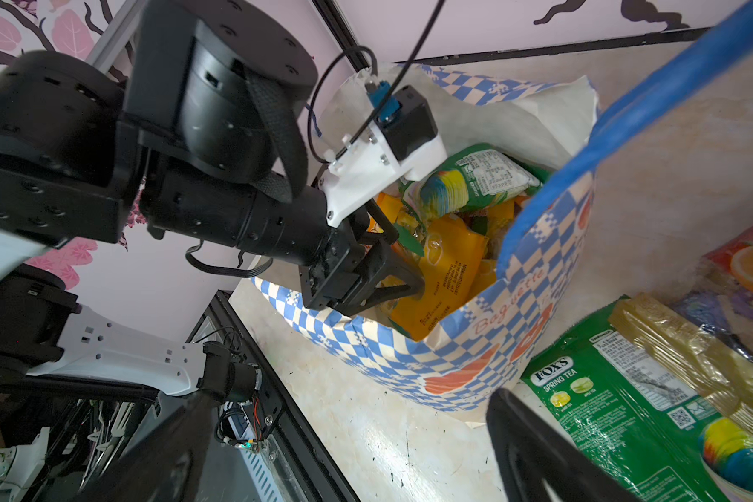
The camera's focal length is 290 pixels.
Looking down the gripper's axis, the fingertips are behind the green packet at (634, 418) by 99 mm.
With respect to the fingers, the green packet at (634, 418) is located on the right.
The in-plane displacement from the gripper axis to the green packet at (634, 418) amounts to 245 mm right and 147 mm down.
